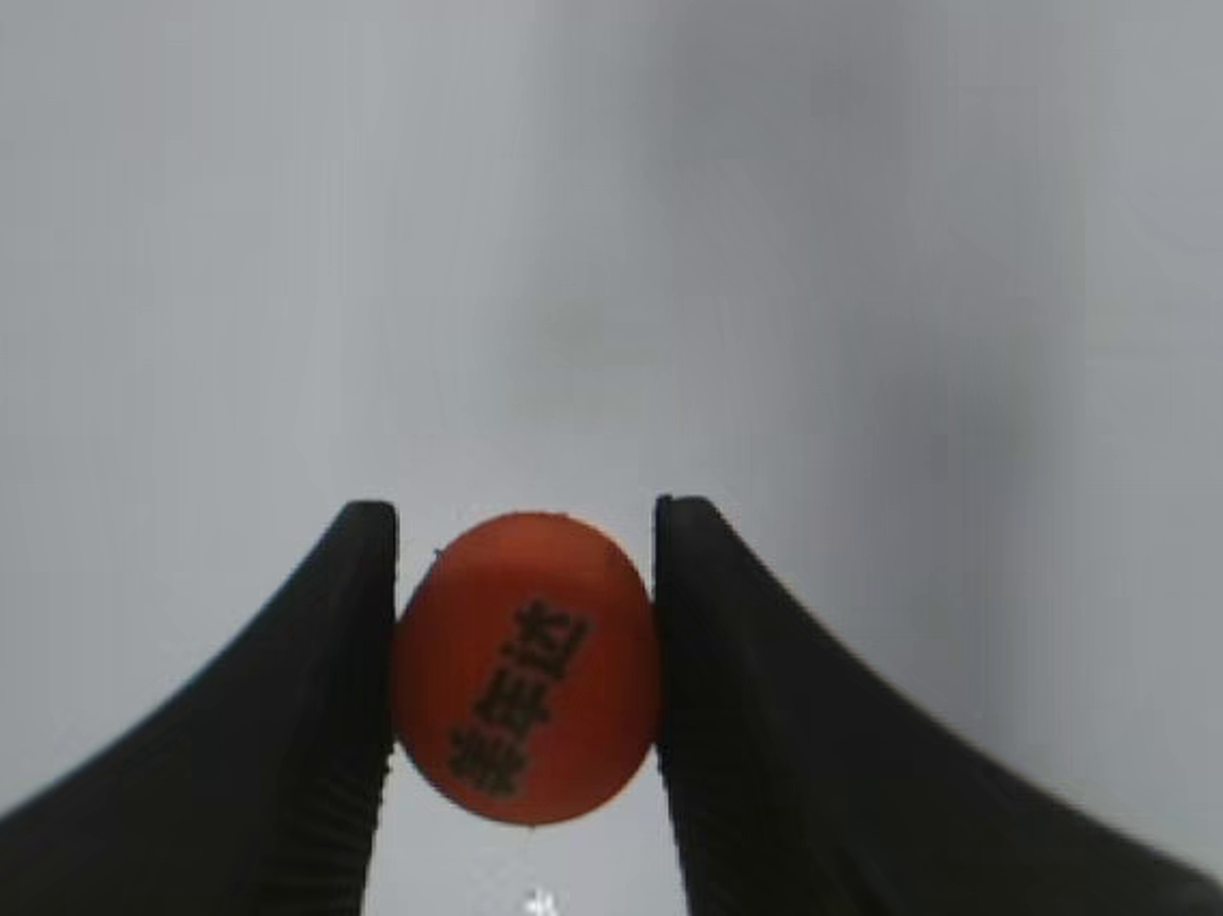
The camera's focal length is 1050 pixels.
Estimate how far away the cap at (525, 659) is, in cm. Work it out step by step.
True size: about 3.2 cm
Endpoints: (525, 512), (525, 826)
Size in pixels = 826 - 512 = 314 px
Distance = focal length * true size / size in pixels = 1050 * 3.2 / 314 = 10.7 cm
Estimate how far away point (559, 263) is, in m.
0.238
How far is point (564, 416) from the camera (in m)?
0.238
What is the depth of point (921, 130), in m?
0.230
